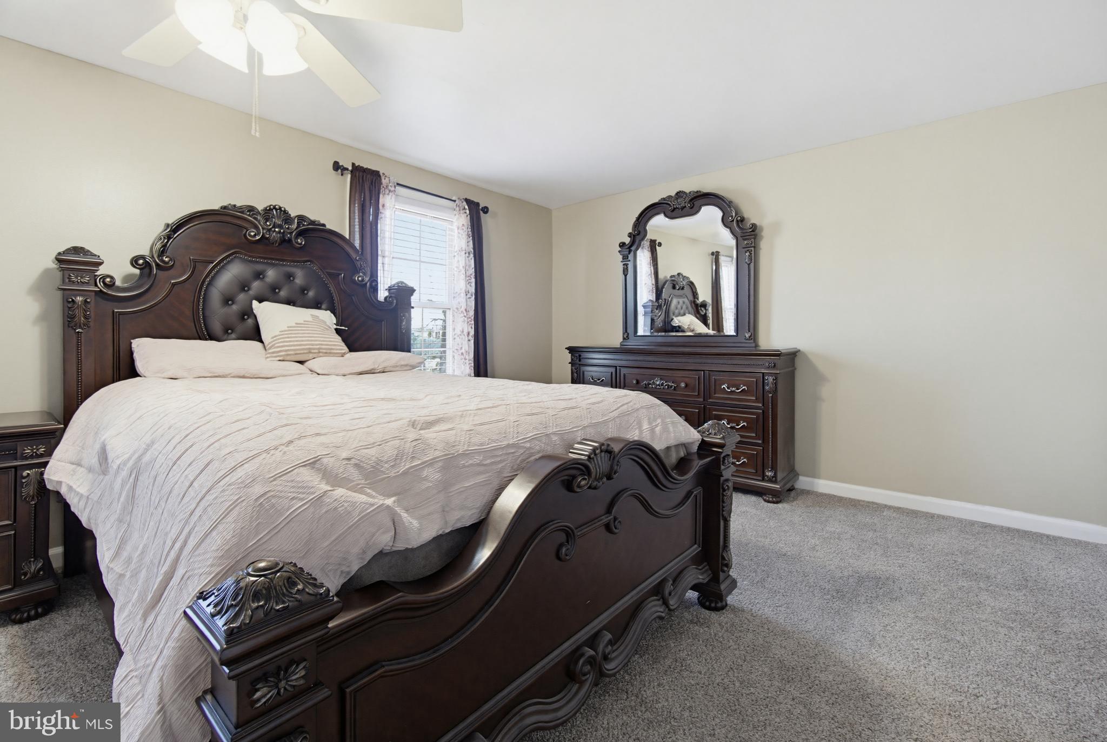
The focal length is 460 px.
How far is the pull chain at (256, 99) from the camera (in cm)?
142.0
